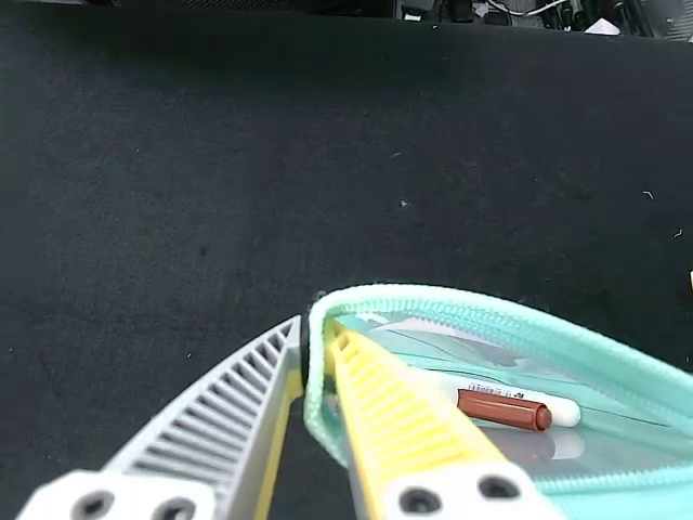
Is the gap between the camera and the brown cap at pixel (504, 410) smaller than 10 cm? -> Nope
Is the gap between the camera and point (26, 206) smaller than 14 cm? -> Nope
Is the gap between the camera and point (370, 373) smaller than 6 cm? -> Nope
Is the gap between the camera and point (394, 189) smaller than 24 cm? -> Nope
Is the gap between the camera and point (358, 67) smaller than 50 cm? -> Yep
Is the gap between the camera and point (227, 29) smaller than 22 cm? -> Nope
